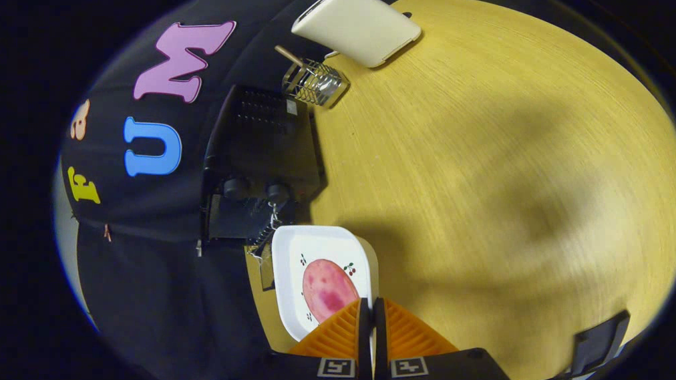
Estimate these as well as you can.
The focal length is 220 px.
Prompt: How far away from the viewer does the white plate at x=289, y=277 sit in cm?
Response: 24.8

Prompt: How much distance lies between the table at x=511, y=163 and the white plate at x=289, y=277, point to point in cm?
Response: 27.7

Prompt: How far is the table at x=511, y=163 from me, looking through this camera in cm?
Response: 13.8

